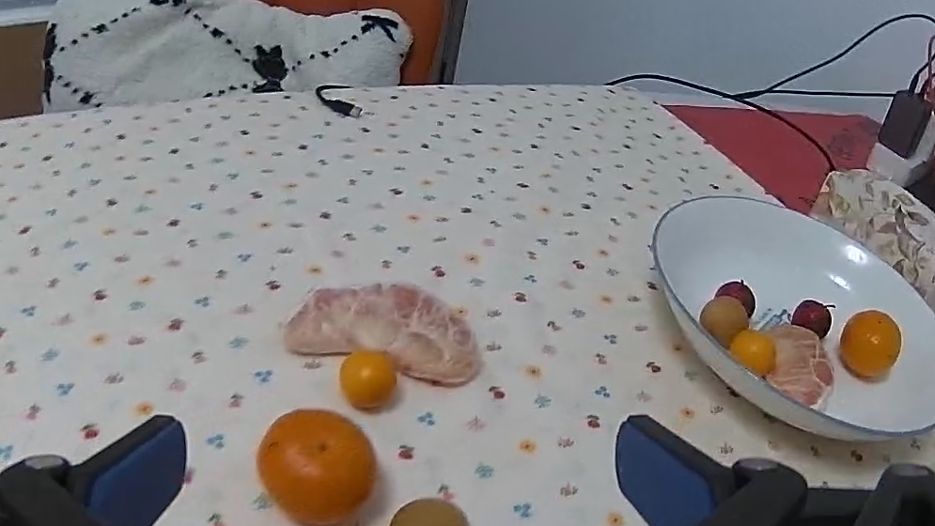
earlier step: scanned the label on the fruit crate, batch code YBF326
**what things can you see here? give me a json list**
["bowl", "orange fruit", "small yellow fruit", "peeled citrus segment", "small red fruit", "brownish round fruit", "patterned tablecloth", "black cable", "gripper"]

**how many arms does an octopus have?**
eight arms

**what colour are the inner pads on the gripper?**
the gripper's inner pads are dark blue.

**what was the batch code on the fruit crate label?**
the batch code was YBF326.

**How far is the small yellow fruit at (366, 379) from me, looking through this camera (m)? Number only.**
0.284

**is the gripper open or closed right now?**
it's open

